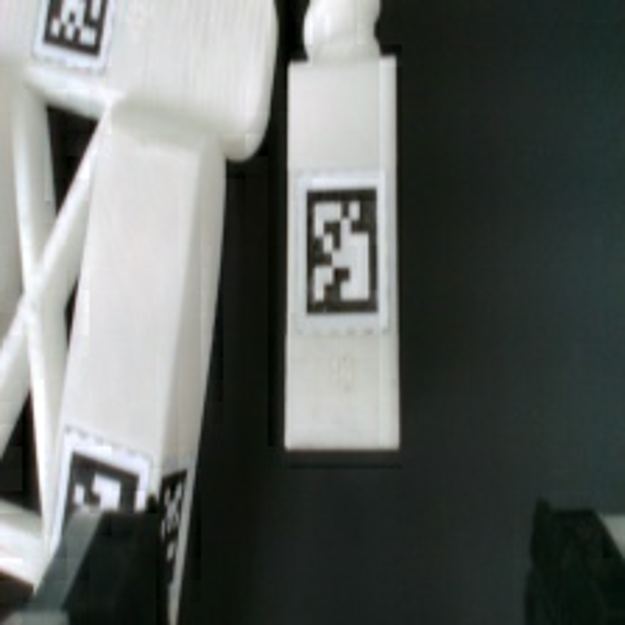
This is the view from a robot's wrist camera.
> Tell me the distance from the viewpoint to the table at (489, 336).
5.8 in
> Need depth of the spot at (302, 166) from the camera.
5.0 in
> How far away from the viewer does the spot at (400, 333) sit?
5.8 in
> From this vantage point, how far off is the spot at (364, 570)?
5.6 in
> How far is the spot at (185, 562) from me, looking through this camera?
5.8 in
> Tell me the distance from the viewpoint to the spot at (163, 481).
4.7 in
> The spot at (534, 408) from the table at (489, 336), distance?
0.7 in
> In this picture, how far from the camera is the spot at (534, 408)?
5.6 in
